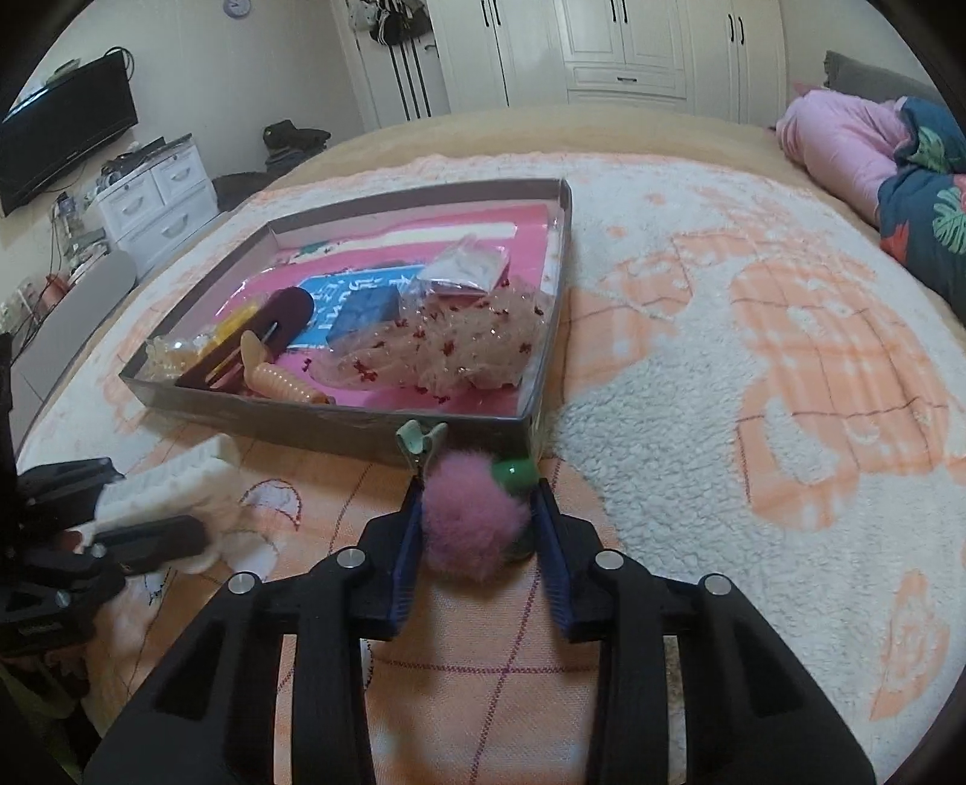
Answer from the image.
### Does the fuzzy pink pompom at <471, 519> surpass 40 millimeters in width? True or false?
false

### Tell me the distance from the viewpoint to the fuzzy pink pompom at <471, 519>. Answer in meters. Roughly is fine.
0.10 meters

